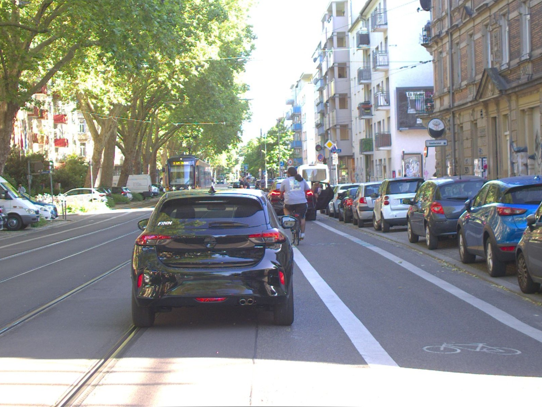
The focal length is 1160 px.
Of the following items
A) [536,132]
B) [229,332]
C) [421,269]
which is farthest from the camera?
[536,132]

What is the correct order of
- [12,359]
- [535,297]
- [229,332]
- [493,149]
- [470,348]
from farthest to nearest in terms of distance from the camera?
[493,149] → [535,297] → [229,332] → [470,348] → [12,359]

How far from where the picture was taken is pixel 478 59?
168 feet

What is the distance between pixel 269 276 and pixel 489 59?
39.5m

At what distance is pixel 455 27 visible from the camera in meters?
55.4

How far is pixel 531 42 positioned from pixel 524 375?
111ft

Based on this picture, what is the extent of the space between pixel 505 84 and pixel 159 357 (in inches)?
1459

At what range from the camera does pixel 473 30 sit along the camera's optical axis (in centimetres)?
5224

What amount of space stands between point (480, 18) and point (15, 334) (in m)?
40.4

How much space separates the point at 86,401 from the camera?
26.9 ft

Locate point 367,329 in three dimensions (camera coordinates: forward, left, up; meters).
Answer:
(12.34, -1.03, -1.32)

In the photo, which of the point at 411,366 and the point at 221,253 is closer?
the point at 411,366

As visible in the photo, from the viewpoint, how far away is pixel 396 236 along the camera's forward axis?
31.2m

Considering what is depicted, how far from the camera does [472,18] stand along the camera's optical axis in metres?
51.0

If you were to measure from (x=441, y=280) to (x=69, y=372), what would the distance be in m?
10.1

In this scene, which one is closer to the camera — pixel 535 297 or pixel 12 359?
pixel 12 359

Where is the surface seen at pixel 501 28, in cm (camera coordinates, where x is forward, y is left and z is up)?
(4643, -918, 692)

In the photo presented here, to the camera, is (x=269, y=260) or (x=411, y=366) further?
(x=269, y=260)

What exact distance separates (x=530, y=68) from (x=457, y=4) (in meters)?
14.1

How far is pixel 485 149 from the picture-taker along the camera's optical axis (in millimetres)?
51089

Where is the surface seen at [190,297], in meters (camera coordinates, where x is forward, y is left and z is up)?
(10.99, 0.77, -0.88)

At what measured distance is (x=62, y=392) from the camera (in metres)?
8.67

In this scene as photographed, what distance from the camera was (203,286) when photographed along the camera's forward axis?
11309mm
